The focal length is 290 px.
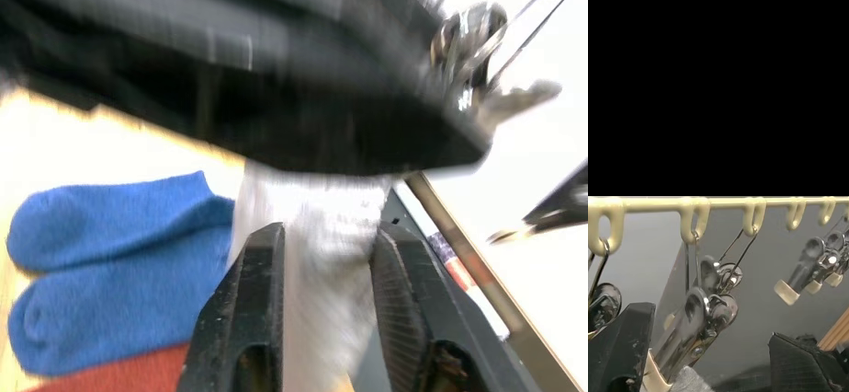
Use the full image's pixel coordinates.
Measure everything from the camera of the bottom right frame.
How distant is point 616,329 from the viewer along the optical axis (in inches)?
3.01

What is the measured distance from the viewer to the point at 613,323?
80 millimetres

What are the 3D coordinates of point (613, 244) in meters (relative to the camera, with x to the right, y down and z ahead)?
(-0.044, -0.021, 0.119)

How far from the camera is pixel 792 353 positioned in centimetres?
9.1

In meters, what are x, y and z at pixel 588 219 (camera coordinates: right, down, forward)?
(-0.048, -0.027, 0.105)

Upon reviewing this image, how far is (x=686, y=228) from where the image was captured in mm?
139

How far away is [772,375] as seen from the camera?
0.10 metres

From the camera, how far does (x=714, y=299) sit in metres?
0.13

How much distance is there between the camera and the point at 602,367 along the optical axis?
0.209ft

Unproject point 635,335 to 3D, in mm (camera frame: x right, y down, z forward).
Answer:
(-22, 11, 75)

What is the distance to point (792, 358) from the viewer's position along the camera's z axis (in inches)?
3.56

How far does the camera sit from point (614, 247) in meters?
0.12
